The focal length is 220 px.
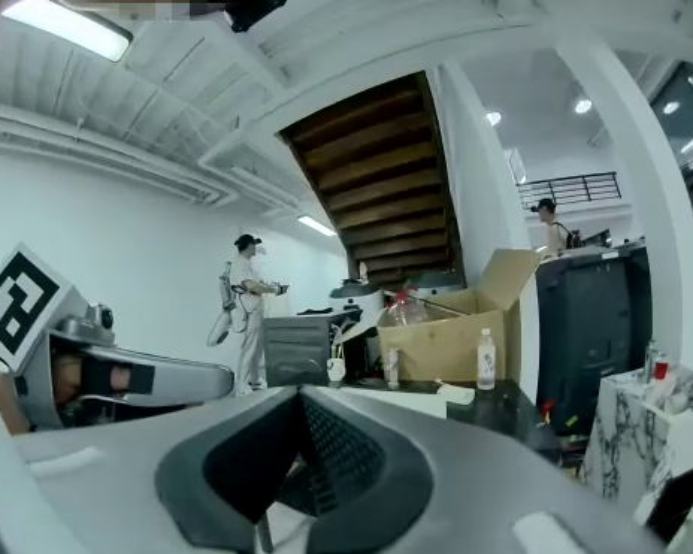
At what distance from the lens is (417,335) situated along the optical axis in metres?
0.97

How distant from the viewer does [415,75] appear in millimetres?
1375

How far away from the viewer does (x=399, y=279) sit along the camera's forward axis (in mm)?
3021

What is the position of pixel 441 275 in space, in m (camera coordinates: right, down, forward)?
(0.815, -0.011, 1.933)

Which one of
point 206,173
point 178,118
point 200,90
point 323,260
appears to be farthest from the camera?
point 323,260

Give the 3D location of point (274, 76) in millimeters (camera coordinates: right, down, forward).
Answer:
(-432, -1373, 1183)

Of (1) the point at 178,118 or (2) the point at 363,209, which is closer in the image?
(1) the point at 178,118

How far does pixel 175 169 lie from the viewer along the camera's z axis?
1.69 meters

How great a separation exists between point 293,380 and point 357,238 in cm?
203.8

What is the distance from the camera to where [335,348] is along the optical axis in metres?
1.27

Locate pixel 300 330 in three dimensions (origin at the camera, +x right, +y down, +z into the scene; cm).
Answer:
(-27.4, 33.3, 135.0)

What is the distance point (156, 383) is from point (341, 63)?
1.81m

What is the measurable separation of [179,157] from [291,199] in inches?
58.97

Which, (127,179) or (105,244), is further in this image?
(127,179)

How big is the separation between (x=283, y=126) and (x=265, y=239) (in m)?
2.04

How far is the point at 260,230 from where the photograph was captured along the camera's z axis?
3.27m

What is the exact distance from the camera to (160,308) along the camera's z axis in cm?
178.4

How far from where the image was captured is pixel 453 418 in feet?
2.08

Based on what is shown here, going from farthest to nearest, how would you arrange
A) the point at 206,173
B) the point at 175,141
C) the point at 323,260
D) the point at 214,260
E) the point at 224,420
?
the point at 323,260, the point at 214,260, the point at 206,173, the point at 175,141, the point at 224,420

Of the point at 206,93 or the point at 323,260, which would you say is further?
the point at 323,260

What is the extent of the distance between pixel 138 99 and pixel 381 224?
8.917 feet

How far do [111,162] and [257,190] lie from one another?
1.63m

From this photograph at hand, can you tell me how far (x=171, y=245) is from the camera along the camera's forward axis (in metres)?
1.95
